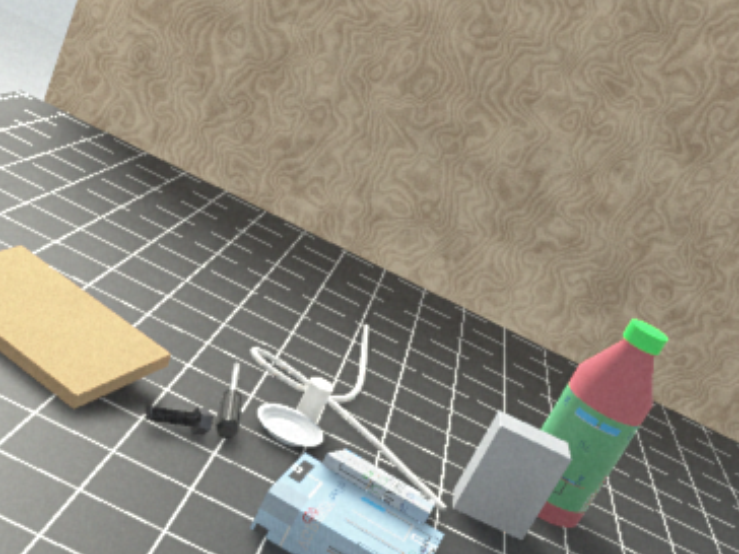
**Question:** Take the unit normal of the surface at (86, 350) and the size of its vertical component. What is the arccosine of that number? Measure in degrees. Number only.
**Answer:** 11

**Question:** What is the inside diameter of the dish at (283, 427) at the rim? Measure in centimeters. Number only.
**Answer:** 5

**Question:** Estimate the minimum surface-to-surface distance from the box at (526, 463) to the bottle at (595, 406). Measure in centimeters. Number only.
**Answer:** 3

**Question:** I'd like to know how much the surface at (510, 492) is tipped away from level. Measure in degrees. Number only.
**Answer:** 90

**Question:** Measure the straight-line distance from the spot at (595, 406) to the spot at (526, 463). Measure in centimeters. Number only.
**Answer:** 8

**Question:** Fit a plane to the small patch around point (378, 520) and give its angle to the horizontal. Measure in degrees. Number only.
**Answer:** 0

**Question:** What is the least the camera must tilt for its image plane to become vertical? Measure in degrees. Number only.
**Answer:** 16

